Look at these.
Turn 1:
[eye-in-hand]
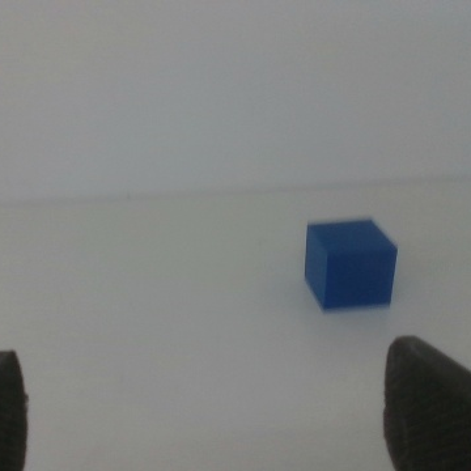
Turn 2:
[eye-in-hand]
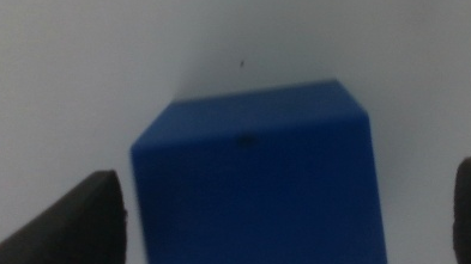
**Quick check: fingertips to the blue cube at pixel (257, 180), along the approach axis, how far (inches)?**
0.4 inches

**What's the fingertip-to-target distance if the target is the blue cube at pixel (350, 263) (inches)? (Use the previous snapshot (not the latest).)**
12.7 inches

